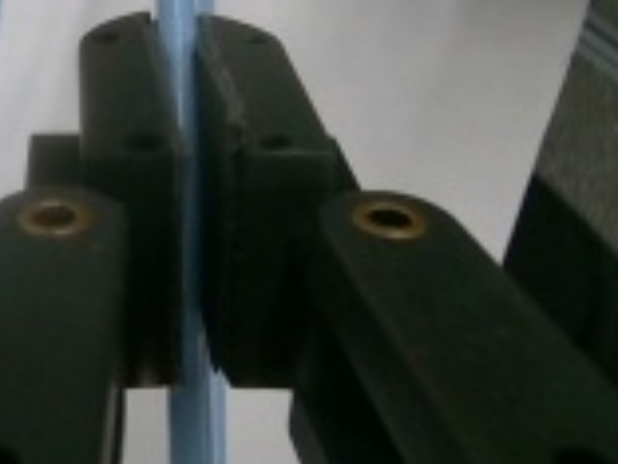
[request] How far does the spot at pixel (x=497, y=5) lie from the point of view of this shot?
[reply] It's about 342 millimetres away.
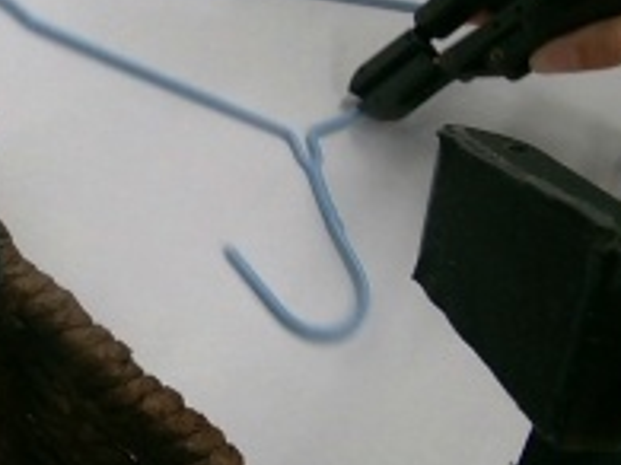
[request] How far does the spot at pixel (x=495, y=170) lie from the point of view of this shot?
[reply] It's about 103 millimetres away.
